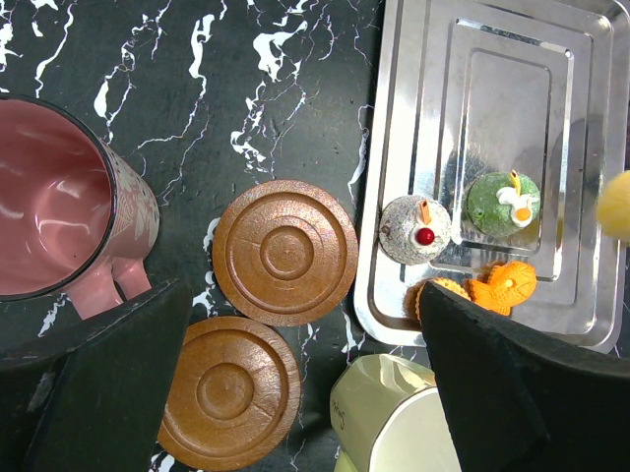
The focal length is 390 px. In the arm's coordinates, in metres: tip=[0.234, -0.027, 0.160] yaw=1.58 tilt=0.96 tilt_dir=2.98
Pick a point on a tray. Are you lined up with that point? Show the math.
Tray: at (495, 86)
Going straight down, the gripper lands at: (263, 276)
Gap right in the image ≈ 0.207 m
Gap up in the image ≈ 0.168 m
Image right, in the arm's axes = (cos(yaw), sin(yaw)) = (cos(1.58), sin(1.58)) = (-0.009, 1.000)
Image up, in the arm's axes = (-sin(yaw), cos(yaw)) = (-1.000, -0.009)
Move = gap right × image right + gap up × image up = 0.207 × (-0.009, 1.000) + 0.168 × (-1.000, -0.009) = (-0.170, 0.205) m
Goal = tip + move = (0.234, -0.027) + (-0.170, 0.205) = (0.064, 0.178) m
Distance to move = √((-0.170)² + 0.205²) = 0.266 m
Lined up (within 0.02 m)? 0.266 ≥ 0.02, so no
